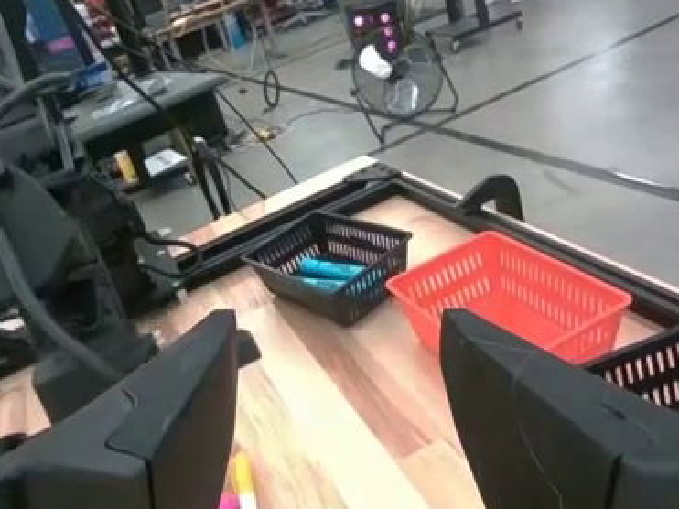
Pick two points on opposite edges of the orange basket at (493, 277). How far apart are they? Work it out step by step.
Physical size ≈ 17.6 cm
Edges: (386, 286), (627, 305)
Size in pixels = sqrt((627 - 386)^2 + (305 - 286)^2) = 242 px
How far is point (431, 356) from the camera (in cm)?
48.8
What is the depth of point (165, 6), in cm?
450.3
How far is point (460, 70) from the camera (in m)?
4.09
